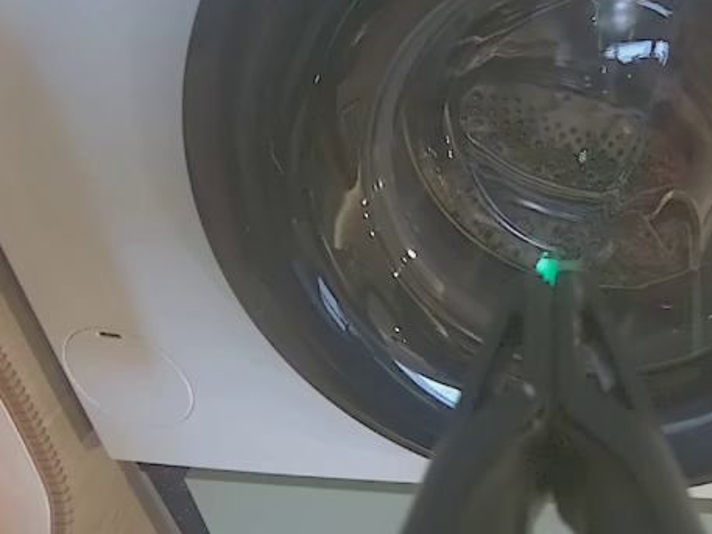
Query: What's the depth of the surface at 532,78 in this frame, in inches? Digits only.
Result: 17.6
Query: Measure how far the surface at 532,78 and the surface at 39,22 are from each other. In inches, please. Digits only.
Result: 12.4
Query: What's the range from the camera to the surface at 105,394, in inches? Digits only.
Result: 29.7
